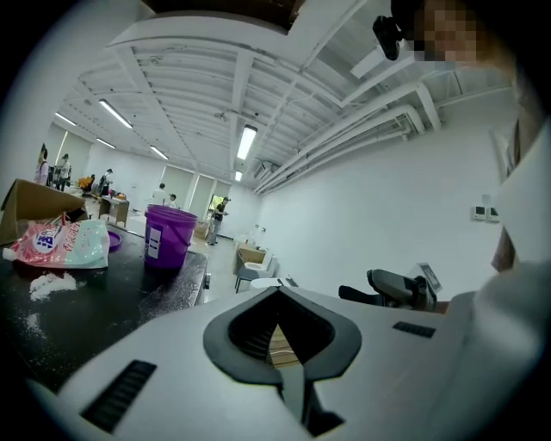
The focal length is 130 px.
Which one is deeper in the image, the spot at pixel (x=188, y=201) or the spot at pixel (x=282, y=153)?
The spot at pixel (x=188, y=201).
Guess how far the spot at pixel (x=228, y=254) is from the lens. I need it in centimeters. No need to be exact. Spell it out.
Three hundred seventy-four centimetres.
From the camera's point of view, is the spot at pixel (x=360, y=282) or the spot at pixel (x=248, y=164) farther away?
The spot at pixel (x=248, y=164).
